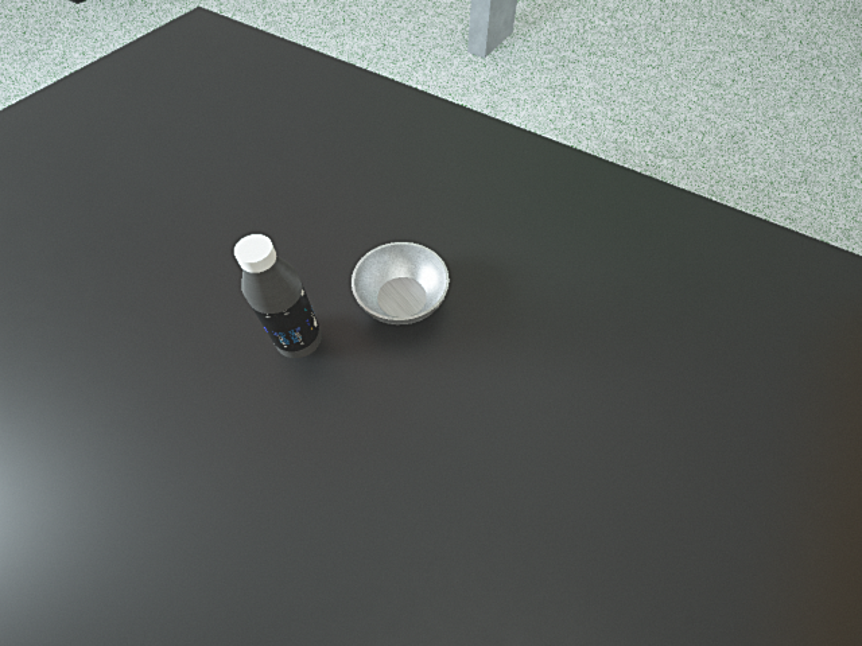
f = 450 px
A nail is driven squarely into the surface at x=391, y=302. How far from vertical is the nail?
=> approx. 0°
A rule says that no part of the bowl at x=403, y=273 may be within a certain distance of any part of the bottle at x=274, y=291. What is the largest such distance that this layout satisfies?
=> approx. 45 mm
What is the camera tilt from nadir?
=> approx. 32°
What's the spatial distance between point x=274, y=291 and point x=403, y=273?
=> approx. 179 mm
